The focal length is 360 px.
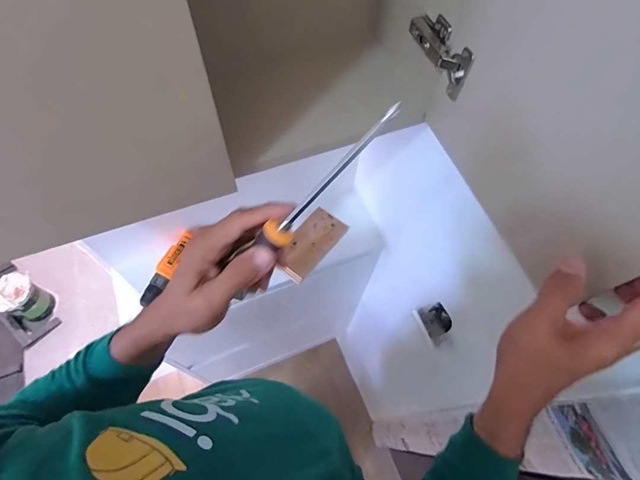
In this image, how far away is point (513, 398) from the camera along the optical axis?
0.312 m

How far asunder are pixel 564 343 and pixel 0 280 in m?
2.256

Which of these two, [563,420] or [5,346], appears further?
[5,346]

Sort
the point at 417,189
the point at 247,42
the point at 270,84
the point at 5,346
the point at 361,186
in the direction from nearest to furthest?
1. the point at 247,42
2. the point at 270,84
3. the point at 417,189
4. the point at 361,186
5. the point at 5,346

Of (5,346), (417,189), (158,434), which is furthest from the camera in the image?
(5,346)

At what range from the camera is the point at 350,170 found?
2.918ft

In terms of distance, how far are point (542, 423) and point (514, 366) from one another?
0.959 feet

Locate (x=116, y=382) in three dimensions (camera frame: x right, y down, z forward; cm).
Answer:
(-21.4, 15.0, 37.3)

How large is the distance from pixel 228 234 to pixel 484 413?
0.297 meters

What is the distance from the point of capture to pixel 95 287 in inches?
81.53

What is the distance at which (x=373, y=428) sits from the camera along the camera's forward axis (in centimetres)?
163.1

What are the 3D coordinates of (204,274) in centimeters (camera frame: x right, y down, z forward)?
(-9.8, 2.9, 30.2)

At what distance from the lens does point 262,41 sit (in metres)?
0.458

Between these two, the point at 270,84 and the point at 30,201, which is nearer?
the point at 30,201

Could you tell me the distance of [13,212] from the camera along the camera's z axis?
34.1 cm

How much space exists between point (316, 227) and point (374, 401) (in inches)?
40.13

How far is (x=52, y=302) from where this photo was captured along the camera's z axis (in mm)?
1878

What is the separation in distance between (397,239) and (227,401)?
58.8cm

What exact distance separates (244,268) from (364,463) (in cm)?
170.3

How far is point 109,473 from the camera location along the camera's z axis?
228mm

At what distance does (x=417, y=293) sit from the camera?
2.965 ft

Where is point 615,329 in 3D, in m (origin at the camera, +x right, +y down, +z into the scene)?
(0.231, 0.070, 0.278)

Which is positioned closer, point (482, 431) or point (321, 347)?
point (482, 431)
